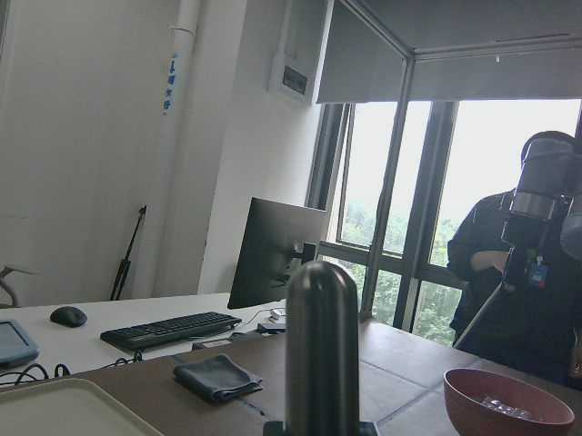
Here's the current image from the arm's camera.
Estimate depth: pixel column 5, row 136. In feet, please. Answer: 7.4
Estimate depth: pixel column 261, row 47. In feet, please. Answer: 8.7
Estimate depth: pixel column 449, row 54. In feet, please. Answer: 4.5
